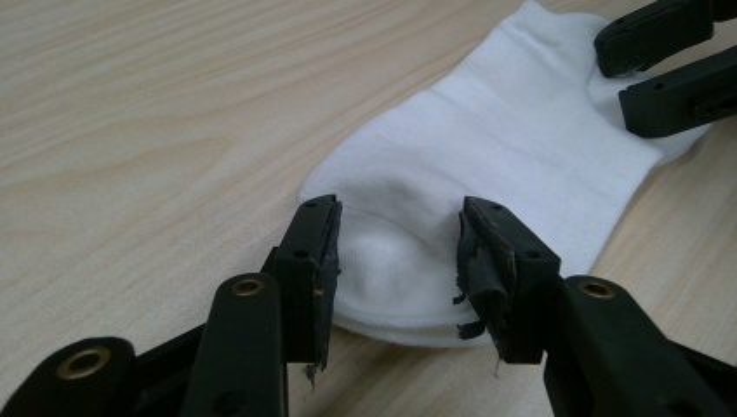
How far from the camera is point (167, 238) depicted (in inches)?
4.34

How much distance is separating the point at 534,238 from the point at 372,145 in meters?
0.06

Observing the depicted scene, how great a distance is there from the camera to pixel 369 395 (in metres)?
0.10

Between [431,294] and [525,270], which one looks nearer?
[525,270]

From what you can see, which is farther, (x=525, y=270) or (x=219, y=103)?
(x=219, y=103)

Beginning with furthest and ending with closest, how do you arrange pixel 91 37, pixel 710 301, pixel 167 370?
pixel 91 37 → pixel 710 301 → pixel 167 370

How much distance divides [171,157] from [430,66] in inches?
4.45

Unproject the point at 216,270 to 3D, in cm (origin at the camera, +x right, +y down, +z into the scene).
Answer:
(-4.3, 1.8, 10.7)

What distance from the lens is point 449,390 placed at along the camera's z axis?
0.10 m

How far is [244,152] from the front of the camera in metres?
0.13

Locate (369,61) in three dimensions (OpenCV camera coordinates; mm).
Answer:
(1, -64, 165)

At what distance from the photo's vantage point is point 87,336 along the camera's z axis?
0.309ft

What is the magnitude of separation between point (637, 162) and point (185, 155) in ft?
0.52

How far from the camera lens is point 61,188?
114 millimetres

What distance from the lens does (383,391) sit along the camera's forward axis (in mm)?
96

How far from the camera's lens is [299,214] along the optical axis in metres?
0.09

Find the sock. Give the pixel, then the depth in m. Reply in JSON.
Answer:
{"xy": [511, 148], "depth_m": 0.128}

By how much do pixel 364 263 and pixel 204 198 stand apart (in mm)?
59
